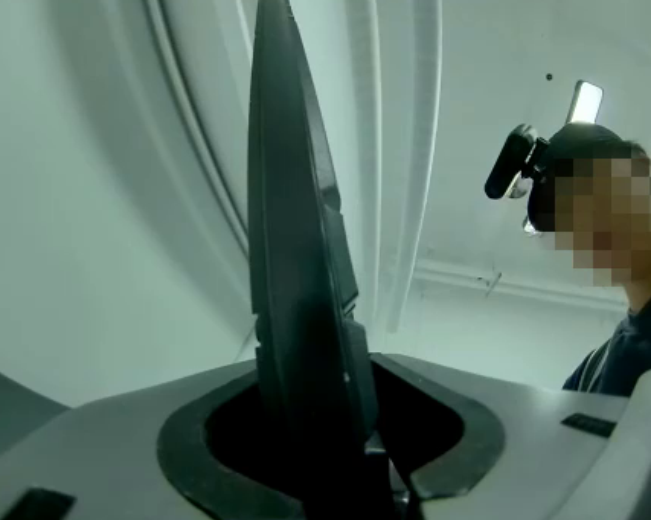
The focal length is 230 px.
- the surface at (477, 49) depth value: 59.7 centimeters
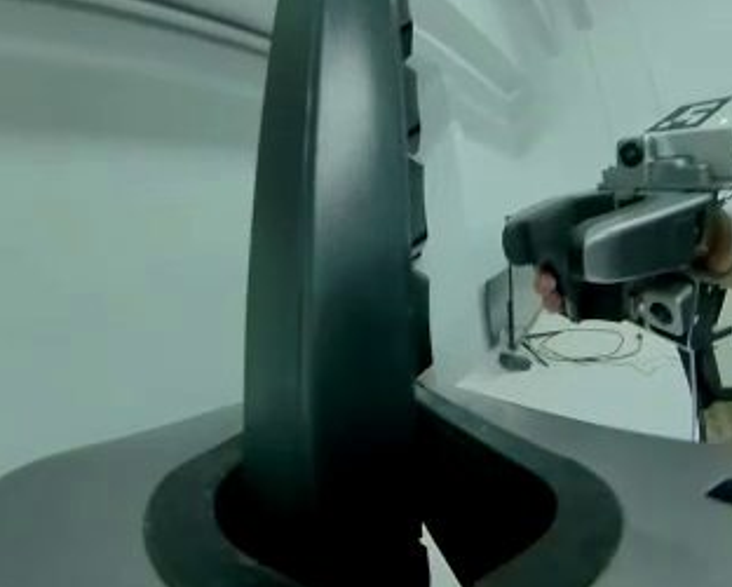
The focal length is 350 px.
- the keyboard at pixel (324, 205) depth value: 7.0 centimeters
